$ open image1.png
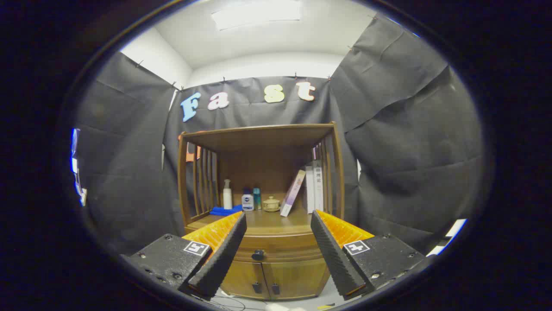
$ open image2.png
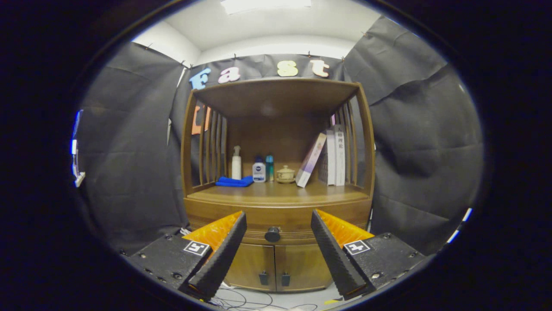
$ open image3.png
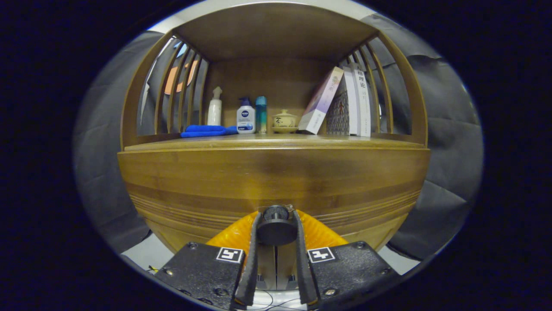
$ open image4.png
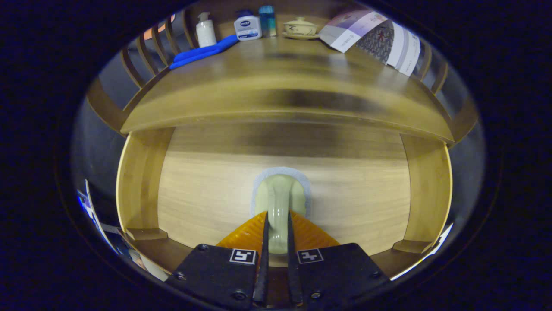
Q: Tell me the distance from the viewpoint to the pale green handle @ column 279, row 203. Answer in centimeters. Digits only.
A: 13.9
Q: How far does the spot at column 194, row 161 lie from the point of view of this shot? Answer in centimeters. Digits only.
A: 20.6
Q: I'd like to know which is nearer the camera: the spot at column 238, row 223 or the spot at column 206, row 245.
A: spot at column 206, row 245
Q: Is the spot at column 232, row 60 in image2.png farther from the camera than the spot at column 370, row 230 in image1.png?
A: Yes.
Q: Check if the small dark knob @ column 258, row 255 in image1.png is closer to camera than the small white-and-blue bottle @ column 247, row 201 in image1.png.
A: Yes.
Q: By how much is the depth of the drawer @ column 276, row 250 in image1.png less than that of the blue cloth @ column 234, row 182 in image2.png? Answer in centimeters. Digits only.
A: 19.5
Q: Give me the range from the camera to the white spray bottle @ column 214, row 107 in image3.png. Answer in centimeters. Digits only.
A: 43.0
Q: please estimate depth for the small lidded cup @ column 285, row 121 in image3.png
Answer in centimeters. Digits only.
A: 44.0
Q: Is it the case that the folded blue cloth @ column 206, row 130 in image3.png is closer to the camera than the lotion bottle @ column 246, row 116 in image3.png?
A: Yes.
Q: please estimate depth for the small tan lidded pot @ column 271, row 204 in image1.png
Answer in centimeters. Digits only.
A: 67.4
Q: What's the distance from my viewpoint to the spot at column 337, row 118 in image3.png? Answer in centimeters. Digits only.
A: 38.8
